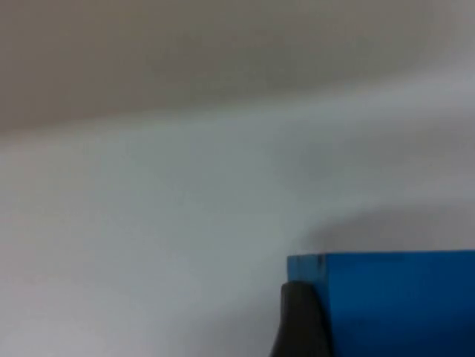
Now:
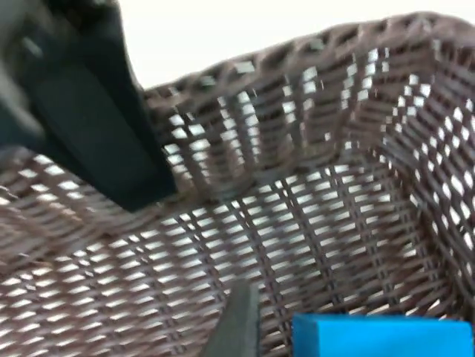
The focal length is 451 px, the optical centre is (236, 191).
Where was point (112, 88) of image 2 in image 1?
out of view
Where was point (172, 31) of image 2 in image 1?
out of view
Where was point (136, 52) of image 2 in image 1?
out of view
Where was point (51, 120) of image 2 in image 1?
out of view
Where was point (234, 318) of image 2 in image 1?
on the gripper
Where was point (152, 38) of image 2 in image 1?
out of view
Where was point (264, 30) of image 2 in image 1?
out of view
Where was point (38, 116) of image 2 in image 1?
out of view
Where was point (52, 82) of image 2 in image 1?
out of view
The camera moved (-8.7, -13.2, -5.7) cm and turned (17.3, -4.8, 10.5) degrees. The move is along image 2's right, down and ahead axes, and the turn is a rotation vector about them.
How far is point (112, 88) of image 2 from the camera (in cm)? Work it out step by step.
Match in image 1: out of view, so can't triangulate
Depth by eye: about 13.8 cm
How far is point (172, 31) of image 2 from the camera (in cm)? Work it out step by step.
Match in image 1: out of view, so can't triangulate
Depth by eye: about 40.2 cm
